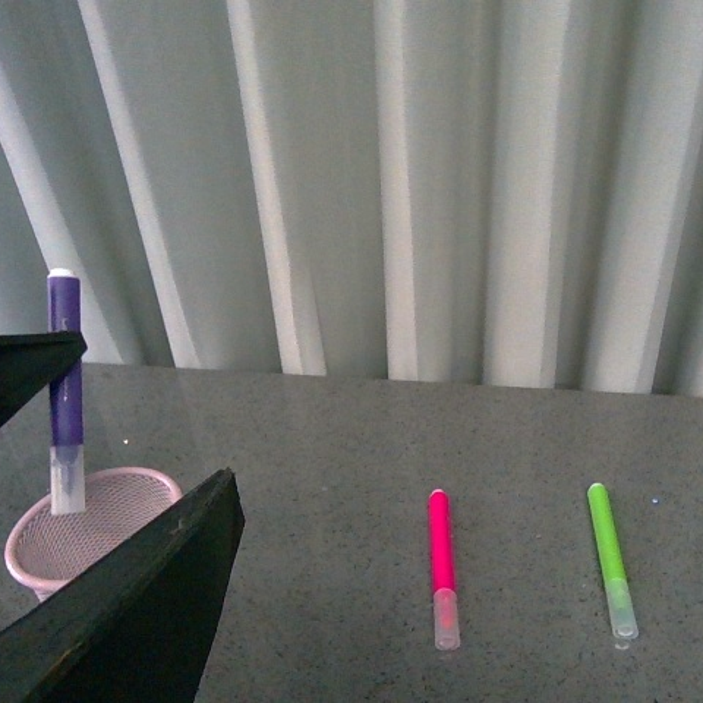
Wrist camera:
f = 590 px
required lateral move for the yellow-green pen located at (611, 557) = right
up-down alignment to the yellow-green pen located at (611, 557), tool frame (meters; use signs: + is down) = 0.26
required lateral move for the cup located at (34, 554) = left
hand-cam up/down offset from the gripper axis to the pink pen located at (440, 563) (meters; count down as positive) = 0.26
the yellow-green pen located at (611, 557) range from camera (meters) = 0.41
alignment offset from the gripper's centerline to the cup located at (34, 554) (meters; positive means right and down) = -0.22, 0.19
